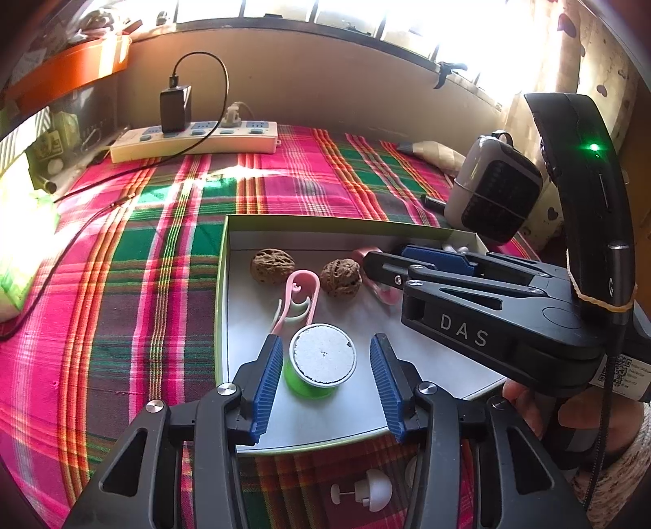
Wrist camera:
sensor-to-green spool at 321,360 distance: 115 mm
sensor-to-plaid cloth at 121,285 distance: 143 mm
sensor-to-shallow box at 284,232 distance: 182 mm
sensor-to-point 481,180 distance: 226 mm
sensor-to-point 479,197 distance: 238 mm
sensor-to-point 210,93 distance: 357 mm
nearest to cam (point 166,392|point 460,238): point 166,392
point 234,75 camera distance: 345 mm
